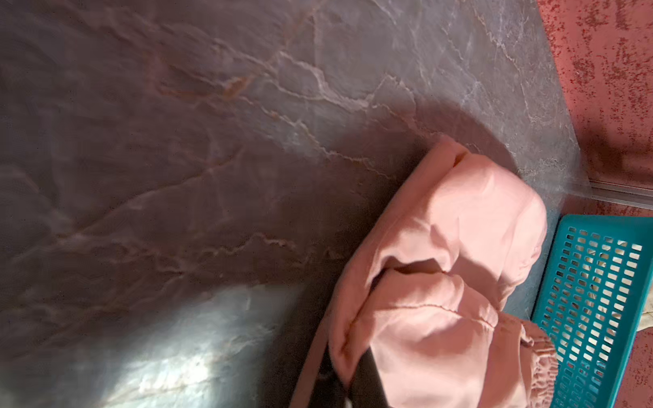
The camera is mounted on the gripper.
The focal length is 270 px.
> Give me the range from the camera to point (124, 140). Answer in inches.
2.8 inches
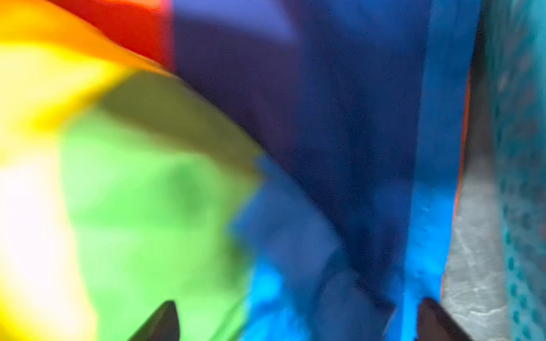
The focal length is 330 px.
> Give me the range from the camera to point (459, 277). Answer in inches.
6.6 inches
